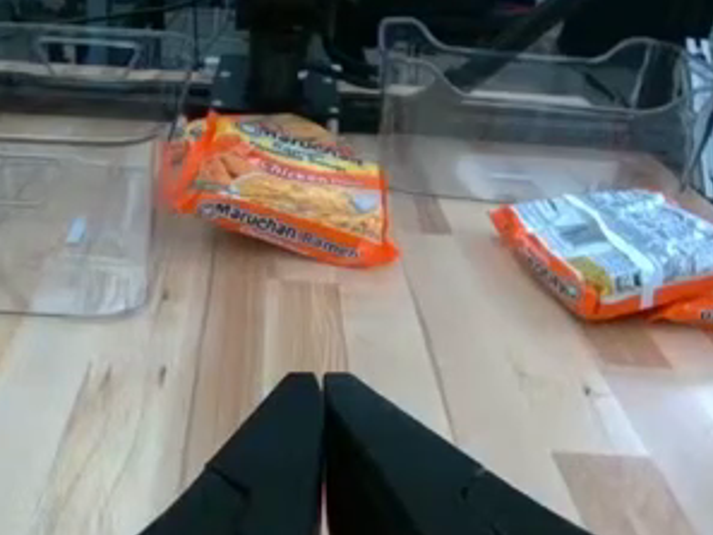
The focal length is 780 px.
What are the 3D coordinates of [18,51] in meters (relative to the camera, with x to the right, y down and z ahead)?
(-0.343, -0.219, 0.747)

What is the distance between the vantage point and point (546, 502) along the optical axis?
0.338 metres

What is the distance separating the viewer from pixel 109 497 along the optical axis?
301mm

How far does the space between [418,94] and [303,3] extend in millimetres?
147

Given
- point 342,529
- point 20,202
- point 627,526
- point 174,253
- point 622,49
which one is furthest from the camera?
point 622,49

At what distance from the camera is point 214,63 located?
80.6 cm

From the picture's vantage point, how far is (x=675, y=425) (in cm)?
39.9

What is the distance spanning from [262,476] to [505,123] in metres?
0.569

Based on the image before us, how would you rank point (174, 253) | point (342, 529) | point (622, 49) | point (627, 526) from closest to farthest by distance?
1. point (342, 529)
2. point (627, 526)
3. point (174, 253)
4. point (622, 49)

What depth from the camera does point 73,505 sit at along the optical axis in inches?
11.57

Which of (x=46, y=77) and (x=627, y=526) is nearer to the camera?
(x=627, y=526)

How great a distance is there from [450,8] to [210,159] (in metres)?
1.945

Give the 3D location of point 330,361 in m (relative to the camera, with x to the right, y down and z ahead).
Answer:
(-0.016, 0.049, 0.411)

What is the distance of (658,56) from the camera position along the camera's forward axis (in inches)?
28.12

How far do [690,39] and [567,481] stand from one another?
21.26 inches

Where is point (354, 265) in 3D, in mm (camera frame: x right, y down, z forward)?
(-4, -2, 507)

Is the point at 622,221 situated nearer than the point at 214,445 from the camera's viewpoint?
No

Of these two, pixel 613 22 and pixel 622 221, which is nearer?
pixel 622 221

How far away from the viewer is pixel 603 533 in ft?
1.070

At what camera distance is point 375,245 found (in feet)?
1.627

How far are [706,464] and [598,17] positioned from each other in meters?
0.515

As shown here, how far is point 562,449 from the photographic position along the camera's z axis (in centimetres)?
37.2

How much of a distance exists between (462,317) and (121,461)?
223mm
